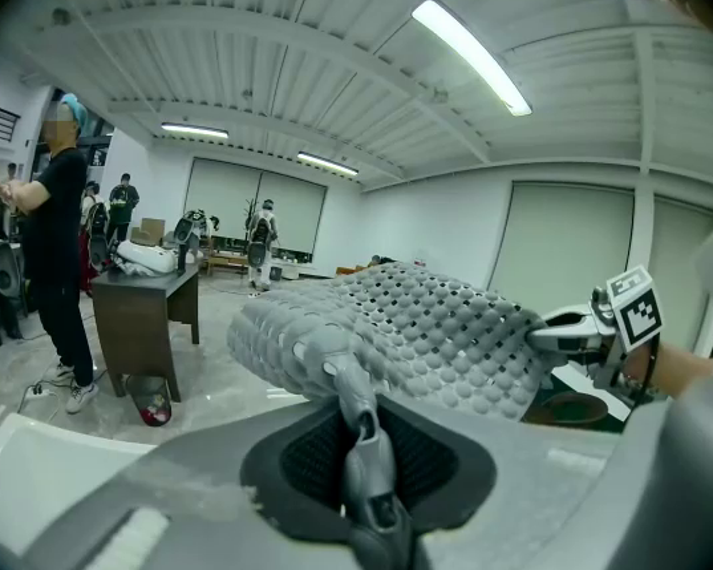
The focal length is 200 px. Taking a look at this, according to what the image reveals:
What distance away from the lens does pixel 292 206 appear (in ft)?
14.590

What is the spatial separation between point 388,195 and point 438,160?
1.532 meters

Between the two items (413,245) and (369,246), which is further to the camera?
(369,246)

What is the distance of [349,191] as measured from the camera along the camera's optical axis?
4.724m

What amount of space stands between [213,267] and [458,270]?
5.038 meters

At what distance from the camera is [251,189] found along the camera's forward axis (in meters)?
4.082

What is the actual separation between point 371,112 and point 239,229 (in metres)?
3.750

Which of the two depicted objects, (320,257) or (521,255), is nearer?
(521,255)

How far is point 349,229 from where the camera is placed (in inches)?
194.97

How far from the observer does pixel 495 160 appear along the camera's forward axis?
2013 mm

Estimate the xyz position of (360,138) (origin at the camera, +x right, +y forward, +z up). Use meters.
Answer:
(0.067, 2.836, 2.379)

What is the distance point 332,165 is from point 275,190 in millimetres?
1665

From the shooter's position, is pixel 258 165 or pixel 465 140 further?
pixel 258 165

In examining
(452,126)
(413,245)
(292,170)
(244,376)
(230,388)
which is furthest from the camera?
(292,170)

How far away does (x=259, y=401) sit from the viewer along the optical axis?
3.617ft

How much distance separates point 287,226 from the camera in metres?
4.539

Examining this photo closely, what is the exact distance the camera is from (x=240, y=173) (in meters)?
3.869

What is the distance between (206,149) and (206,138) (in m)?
0.244

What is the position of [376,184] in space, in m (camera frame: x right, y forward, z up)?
(0.467, 4.385, 2.369)

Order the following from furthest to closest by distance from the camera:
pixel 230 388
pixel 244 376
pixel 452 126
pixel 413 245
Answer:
pixel 413 245
pixel 452 126
pixel 244 376
pixel 230 388

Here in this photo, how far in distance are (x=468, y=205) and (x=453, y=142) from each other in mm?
907

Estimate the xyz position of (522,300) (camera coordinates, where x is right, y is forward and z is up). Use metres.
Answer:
(1.967, 1.965, -0.178)

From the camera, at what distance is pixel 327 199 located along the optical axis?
4567 mm
